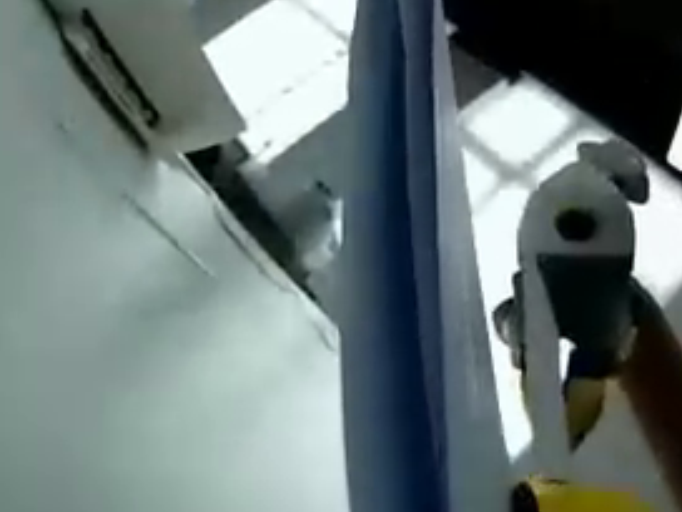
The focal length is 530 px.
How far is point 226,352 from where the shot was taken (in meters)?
0.43

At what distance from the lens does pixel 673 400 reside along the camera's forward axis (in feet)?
1.10

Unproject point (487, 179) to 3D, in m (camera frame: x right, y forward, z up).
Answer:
(0.847, 2.971, 0.447)

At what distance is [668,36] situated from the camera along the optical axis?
2.33 m

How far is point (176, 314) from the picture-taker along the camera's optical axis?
1.226ft

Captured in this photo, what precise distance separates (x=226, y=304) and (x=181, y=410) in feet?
0.99

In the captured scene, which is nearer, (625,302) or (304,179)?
(625,302)

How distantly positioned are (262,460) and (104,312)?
0.418 ft

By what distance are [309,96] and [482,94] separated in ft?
4.04

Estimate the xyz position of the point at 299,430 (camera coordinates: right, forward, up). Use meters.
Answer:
(-0.041, 0.437, -0.147)

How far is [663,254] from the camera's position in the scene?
8.000 ft

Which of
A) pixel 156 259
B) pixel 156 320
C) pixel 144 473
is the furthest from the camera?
pixel 156 259

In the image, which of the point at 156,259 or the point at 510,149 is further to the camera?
the point at 510,149

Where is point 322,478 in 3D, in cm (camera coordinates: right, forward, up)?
(-2.2, 37.6, -16.5)

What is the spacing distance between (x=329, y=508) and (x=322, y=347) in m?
0.72

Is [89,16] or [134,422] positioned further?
[89,16]

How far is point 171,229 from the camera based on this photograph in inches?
21.72

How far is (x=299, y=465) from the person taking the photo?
1.181 feet

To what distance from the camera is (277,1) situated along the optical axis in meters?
4.43

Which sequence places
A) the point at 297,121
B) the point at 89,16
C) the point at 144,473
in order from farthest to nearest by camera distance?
the point at 297,121, the point at 89,16, the point at 144,473

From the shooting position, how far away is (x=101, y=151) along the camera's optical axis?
465 mm

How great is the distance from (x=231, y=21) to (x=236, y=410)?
15.611 feet

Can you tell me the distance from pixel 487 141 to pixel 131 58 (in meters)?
2.73
